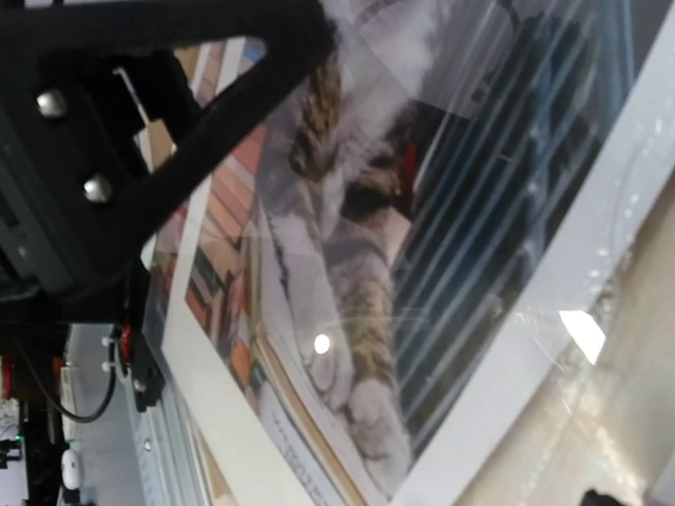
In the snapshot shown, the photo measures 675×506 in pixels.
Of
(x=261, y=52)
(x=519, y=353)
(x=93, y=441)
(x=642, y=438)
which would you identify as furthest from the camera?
(x=93, y=441)

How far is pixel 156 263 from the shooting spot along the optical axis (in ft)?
1.216

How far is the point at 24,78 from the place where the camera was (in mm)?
99

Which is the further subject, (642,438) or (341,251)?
(341,251)

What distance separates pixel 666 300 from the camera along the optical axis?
0.310 ft

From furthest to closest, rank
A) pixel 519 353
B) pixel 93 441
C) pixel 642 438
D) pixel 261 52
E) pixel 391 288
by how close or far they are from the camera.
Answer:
pixel 93 441 → pixel 261 52 → pixel 391 288 → pixel 519 353 → pixel 642 438

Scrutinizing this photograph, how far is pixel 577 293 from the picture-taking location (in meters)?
0.107

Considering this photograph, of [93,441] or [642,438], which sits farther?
[93,441]

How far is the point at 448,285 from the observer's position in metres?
0.140

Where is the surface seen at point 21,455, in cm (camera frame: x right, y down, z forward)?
(-189.7, 123.6, 289.8)

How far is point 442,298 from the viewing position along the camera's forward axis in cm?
14.2

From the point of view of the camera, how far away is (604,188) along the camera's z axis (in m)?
0.103

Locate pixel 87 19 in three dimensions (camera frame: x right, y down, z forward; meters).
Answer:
(-0.051, -0.049, 0.101)

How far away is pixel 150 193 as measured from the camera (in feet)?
0.385

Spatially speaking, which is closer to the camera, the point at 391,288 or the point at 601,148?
the point at 601,148

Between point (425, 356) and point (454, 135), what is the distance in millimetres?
61

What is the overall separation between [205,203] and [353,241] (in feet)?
0.478

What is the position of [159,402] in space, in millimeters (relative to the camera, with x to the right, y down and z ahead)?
(-123, 106, 365)

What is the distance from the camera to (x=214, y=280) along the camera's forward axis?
280 millimetres

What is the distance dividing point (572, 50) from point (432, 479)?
115 millimetres

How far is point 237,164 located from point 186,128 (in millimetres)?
50

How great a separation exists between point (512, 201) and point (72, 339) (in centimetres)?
79.0

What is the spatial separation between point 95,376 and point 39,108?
553mm
